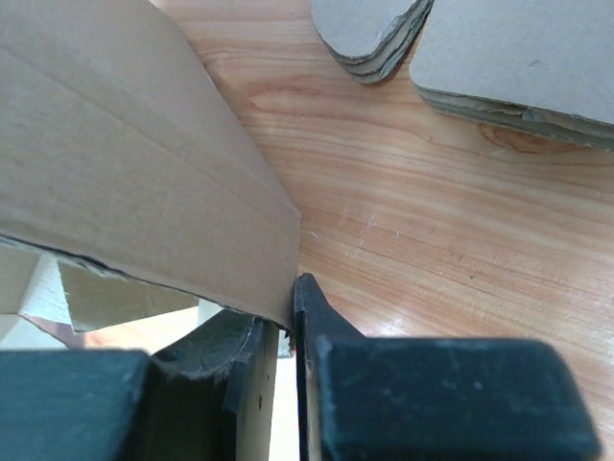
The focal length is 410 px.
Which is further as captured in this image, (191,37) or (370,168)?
(191,37)

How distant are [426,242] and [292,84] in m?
0.108

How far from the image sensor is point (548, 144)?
0.149 metres

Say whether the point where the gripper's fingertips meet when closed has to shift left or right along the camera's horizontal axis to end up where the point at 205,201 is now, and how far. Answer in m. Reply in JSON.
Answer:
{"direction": "left", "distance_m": 0.022}

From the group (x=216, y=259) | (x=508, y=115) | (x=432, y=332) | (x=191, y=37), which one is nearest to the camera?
(x=216, y=259)

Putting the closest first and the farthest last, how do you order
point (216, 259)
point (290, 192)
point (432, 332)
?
point (216, 259)
point (432, 332)
point (290, 192)

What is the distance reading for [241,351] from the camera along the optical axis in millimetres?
76

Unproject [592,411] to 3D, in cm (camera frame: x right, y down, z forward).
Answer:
(9.6, 6.1, 13.8)

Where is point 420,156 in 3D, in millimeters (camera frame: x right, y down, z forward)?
(48, -32, 175)

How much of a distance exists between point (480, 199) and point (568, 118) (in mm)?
46

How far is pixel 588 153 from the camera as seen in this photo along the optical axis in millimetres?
143

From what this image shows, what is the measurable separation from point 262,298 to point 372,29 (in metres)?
0.119

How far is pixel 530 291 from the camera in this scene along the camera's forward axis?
15.0 cm

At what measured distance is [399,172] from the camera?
0.180m

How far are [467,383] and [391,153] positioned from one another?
0.520ft

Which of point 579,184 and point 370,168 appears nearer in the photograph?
point 579,184

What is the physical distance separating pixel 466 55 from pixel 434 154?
4.1 centimetres

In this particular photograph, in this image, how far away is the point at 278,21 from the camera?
22.1 centimetres

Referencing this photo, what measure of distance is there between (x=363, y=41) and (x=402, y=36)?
0.060 feet

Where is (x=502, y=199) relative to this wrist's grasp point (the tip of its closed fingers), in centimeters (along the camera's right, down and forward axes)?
(8.2, -2.9, 0.8)

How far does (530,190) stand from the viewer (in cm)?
15.2

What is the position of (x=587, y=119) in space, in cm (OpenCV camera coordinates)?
(8.0, -3.2, 11.7)

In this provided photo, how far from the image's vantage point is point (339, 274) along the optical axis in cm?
19.3

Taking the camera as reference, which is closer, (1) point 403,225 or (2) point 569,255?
(2) point 569,255

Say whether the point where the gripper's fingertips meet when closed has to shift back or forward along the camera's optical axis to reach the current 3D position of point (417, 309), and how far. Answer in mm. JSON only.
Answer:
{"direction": "forward", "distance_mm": 23}

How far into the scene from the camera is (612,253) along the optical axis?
0.138 meters

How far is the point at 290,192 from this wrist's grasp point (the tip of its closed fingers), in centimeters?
7.2
